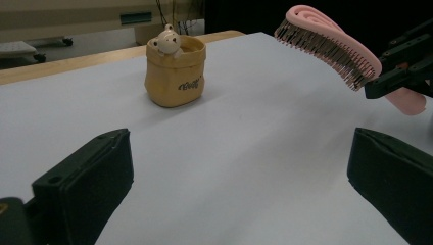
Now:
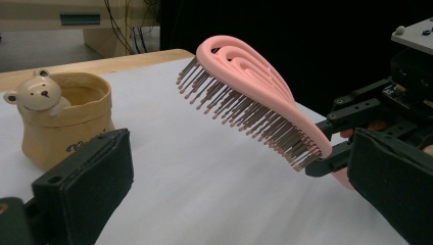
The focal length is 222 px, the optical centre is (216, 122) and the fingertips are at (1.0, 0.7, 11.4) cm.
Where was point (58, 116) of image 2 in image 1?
[177, 60]
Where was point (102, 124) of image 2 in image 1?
[199, 71]
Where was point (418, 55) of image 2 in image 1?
out of view
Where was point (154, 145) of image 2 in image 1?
[230, 95]
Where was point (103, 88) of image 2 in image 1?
[198, 45]
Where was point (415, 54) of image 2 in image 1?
out of view
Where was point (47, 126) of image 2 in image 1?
[170, 67]
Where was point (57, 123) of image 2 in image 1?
[176, 65]
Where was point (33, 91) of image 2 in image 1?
[167, 38]
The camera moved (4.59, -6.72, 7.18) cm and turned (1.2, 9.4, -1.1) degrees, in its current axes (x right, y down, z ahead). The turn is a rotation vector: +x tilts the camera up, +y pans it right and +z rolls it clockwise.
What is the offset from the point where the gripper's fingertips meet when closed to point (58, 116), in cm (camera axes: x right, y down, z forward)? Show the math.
Same point in image 1: (177, 60)
Lens distortion: small
Corrected for the turn = (177, 60) rotated by (-1.2, -9.4, 1.1) degrees = (140, 61)
Shift in x = 140 - 58 = 82 px
Pixels from centre = 140 - 216 = -76 px
Depth = (focal length · move right - pixels from centre · move ahead) / shift = (222 · 4.59 - (-76) · 7.18) / 82 = (1018.98 - (-545.68)) / 82 = 1564.66 / 82 = 19.1 cm
Right of the camera = (x - centre x) · depth / focal length = (58 - 216) · 19.1 / 222 = -13.6 cm
Down from the camera = (y - centre y) · depth / focal length = (116 - 122) · 19.1 / 222 = -0.5 cm
From the fingertips = (right, down, depth) - fingertips = (-13.6, -0.5, 19.1) - (1.0, 0.7, 11.4) = (-14.6, -1.2, 7.7) cm
Is that point where the fingertips would close? no
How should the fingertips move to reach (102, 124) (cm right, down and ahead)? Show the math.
Same point in image 1: (199, 71)
Lens distortion: small
Corrected for the turn = (199, 71) rotated by (-1.2, -9.4, 1.1) degrees = (163, 74)
Shift in x = 163 - 102 = 61 px
Pixels from centre = 163 - 216 = -53 px
Depth = (focal length · move right - pixels from centre · move ahead) / shift = (222 · 4.59 - (-53) · 7.18) / 61 = (1018.98 - (-380.54)) / 61 = 1399.52 / 61 = 22.9 cm
Right of the camera = (x - centre x) · depth / focal length = (102 - 216) · 22.9 / 222 = -11.8 cm
Down from the camera = (y - centre y) · depth / focal length = (124 - 122) · 22.9 / 222 = 0.2 cm
From the fingertips = (right, down, depth) - fingertips = (-11.8, 0.2, 22.9) - (1.0, 0.7, 11.4) = (-12.8, -0.5, 11.5) cm
Is that point where the fingertips would close? no
